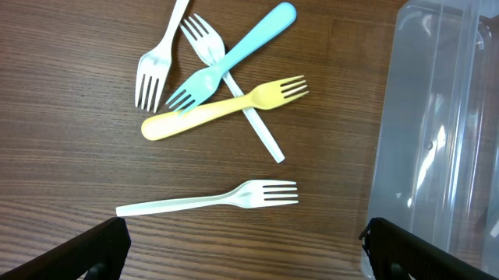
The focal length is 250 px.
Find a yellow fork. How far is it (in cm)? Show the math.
Location: (266, 97)
Endpoints: (143, 133), (306, 85)
Apparent size = sqrt((306 - 143)**2 + (133 - 85)**2) = 170 px
Physical size ~ 16.3 cm
Distance = focal length * physical size / apparent size = 250 * 16.3 / 170 = 24.0 cm
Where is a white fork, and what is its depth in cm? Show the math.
Location: (248, 197)
Endpoints: (118, 206), (296, 190)
Apparent size = sqrt((296 - 118)**2 + (206 - 190)**2) = 179 px
Physical size ~ 16.8 cm
Distance = focal length * physical size / apparent size = 250 * 16.8 / 179 = 23.5 cm
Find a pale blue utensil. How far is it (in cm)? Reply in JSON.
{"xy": [198, 89], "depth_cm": 23.1}
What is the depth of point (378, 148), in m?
0.26
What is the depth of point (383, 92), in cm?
26.2
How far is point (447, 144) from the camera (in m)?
0.27
